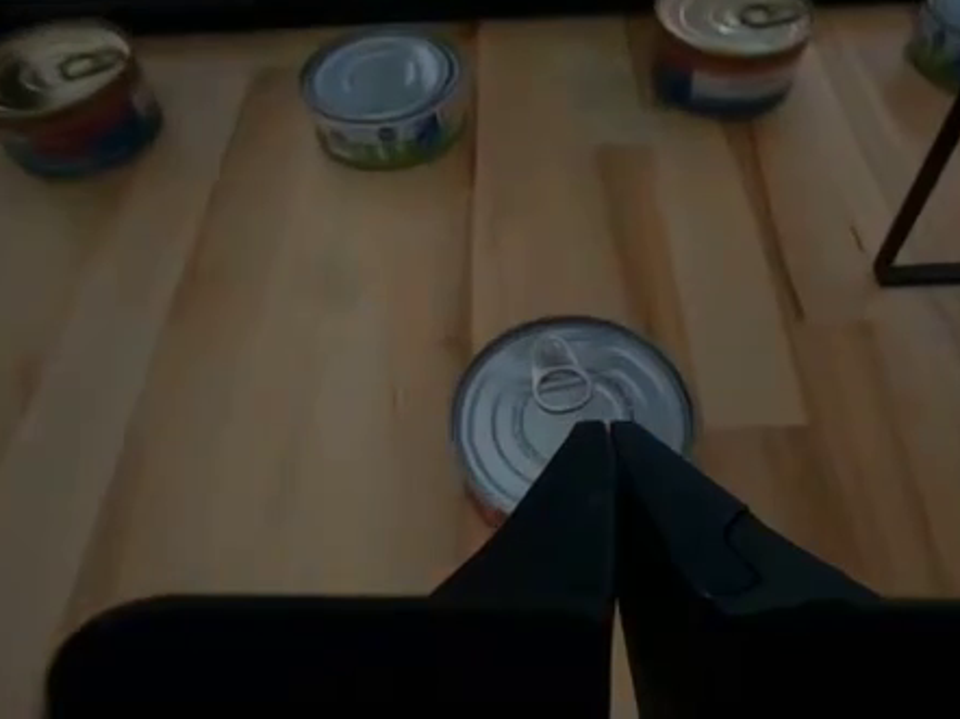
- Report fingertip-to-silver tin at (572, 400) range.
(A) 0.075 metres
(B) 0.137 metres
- B
